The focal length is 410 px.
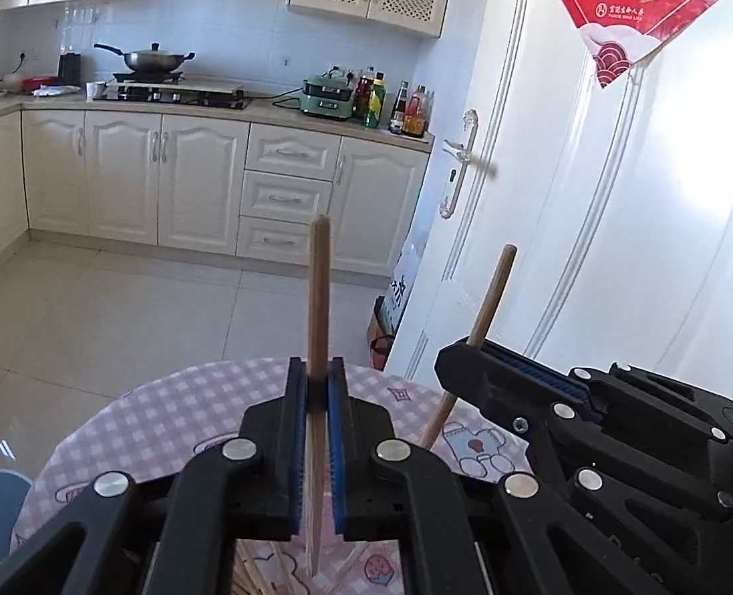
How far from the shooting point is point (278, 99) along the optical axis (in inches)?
75.68

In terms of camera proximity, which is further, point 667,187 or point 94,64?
point 94,64

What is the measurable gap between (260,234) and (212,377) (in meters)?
1.515

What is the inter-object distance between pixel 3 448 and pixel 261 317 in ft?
3.766

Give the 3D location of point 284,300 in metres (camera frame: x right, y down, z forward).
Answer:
(-0.364, 0.016, 1.832)

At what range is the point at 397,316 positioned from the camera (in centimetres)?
141.4

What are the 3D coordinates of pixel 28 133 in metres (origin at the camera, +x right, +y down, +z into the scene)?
(-1.607, -0.772, 1.366)

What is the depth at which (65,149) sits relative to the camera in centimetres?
146.6

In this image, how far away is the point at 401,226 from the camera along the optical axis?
6.407ft

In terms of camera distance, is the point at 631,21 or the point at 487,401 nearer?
the point at 487,401

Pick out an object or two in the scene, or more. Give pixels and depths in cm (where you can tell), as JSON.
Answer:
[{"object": "single chopstick", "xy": [319, 290]}, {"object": "desk", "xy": [179, 416], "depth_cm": 39.4}]

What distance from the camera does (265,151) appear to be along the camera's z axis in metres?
1.667

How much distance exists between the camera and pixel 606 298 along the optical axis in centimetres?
50.7

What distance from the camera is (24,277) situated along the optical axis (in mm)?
1424

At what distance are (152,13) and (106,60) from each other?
0.378 meters

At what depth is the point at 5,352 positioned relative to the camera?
107.3cm

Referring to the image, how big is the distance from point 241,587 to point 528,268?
1.995 ft

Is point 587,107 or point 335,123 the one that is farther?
point 335,123
